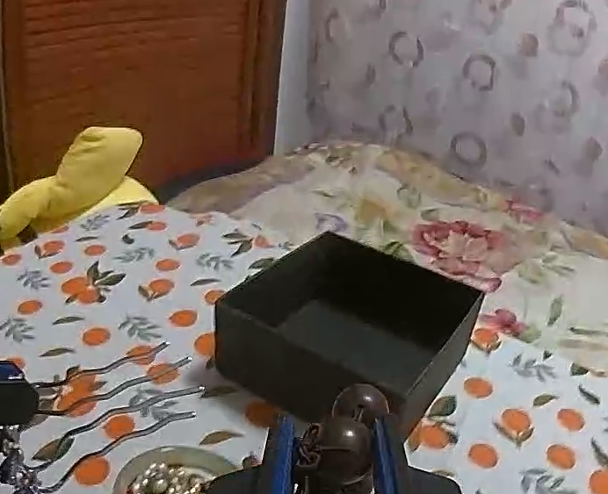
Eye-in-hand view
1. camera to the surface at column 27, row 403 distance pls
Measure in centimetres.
The camera is 18.8 centimetres from the surface at column 27, row 403.
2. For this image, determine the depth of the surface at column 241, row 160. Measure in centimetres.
I'd say 144.4 centimetres.
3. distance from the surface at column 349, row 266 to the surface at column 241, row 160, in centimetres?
That's roughly 109.0 centimetres.
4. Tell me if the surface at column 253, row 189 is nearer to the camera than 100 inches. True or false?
True
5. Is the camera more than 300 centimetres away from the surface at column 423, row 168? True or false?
False
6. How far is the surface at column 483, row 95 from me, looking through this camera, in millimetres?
That's 1985 millimetres.
